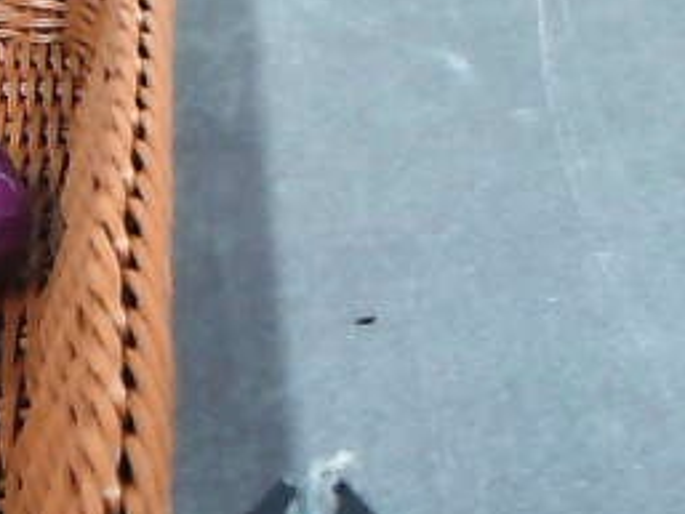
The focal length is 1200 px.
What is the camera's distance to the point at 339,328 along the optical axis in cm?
29.4

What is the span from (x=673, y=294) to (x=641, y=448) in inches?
2.06

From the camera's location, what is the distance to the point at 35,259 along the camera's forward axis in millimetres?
296

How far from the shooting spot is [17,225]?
26.9 cm

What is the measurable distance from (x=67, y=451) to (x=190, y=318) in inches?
4.37

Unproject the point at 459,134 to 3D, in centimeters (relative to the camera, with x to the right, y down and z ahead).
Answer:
(3.4, -3.6, 35.3)

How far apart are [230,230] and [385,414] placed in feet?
0.249

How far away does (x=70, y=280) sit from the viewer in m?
0.236

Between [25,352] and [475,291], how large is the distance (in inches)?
4.38

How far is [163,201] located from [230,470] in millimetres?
65

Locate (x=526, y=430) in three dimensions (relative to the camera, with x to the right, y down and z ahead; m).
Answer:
(0.041, 0.039, 0.269)

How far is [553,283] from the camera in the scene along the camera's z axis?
0.305 metres

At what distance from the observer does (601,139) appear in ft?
1.155

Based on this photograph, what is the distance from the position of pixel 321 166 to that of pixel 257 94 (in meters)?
0.041

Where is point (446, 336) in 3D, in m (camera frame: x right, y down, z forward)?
(0.025, 0.019, 0.291)

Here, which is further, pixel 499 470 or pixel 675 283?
pixel 675 283

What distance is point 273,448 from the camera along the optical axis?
266 mm

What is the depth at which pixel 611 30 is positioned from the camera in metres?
0.397

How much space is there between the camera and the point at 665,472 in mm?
260
